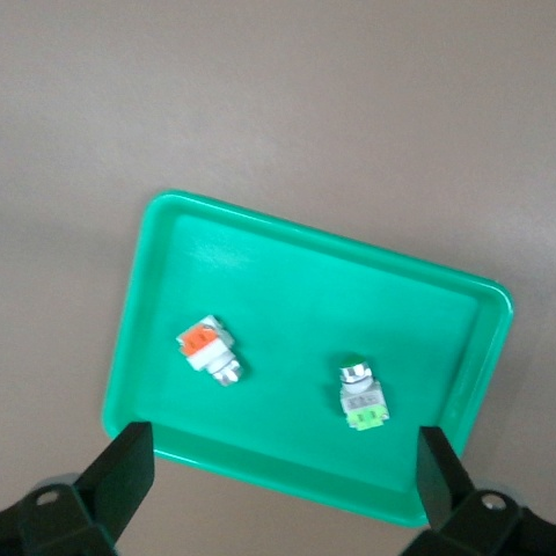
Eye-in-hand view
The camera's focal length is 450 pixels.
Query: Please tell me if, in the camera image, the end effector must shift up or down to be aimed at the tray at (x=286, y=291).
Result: Up.
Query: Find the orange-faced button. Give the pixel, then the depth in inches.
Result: (x=210, y=346), 16.0 inches
